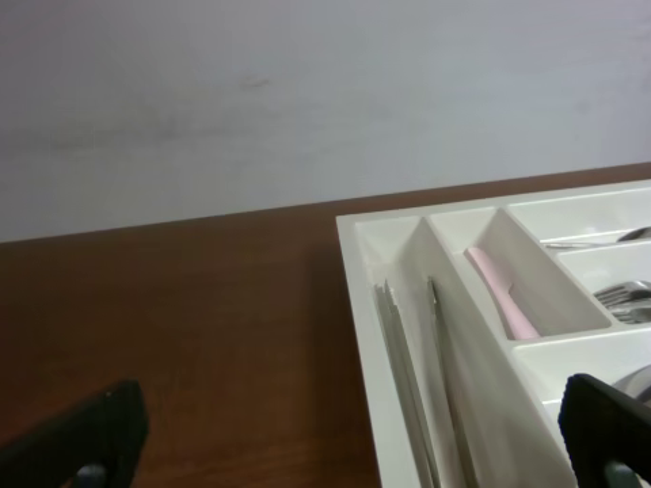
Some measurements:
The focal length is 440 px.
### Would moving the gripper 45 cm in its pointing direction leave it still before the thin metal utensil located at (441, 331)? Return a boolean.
false

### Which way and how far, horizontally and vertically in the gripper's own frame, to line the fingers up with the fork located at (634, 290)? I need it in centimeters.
The gripper should go 24.2 cm right and 13.1 cm down.

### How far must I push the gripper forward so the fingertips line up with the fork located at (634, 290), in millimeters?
The fork located at (634, 290): 254 mm.

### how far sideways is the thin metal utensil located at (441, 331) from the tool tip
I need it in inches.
2.8 in right, approximately.

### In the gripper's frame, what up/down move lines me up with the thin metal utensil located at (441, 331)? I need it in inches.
You'd move 6.0 in down.

